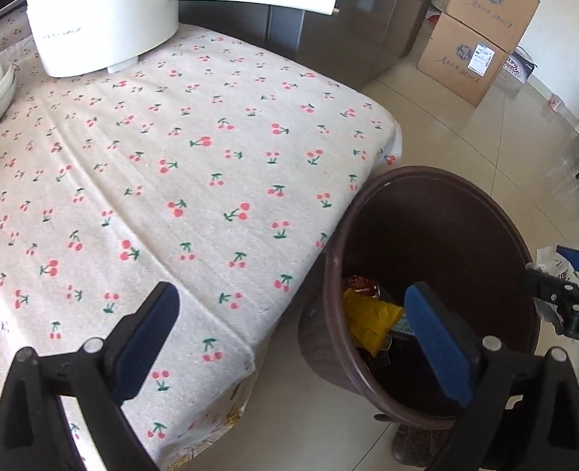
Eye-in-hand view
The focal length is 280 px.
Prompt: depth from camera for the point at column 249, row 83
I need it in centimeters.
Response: 25.9

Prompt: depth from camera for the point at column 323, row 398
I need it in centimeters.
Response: 41.4

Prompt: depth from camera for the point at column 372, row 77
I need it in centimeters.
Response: 83.8

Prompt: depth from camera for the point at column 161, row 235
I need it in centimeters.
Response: 16.5

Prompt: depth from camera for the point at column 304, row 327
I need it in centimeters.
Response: 40.5

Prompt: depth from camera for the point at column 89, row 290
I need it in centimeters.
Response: 13.9

